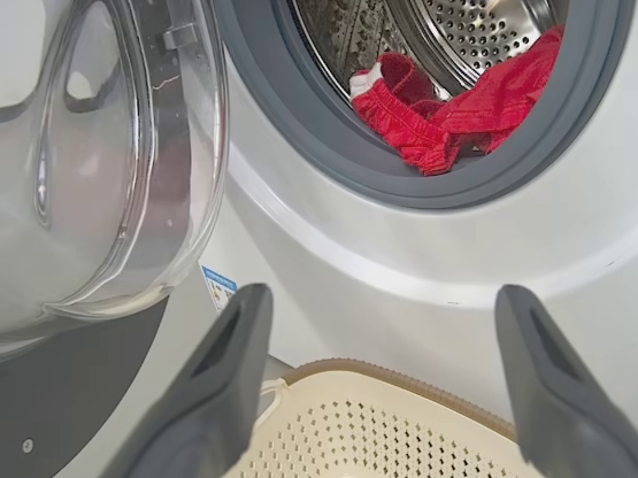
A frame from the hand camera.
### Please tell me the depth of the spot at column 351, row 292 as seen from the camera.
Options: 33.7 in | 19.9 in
19.9 in

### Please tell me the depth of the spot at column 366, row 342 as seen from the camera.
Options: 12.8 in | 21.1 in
21.1 in

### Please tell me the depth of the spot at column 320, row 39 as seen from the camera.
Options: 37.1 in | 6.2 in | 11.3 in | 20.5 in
20.5 in

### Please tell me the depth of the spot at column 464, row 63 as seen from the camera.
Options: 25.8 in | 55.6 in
25.8 in

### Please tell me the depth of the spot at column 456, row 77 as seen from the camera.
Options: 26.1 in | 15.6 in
26.1 in

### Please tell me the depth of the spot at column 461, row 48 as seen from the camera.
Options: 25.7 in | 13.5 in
25.7 in

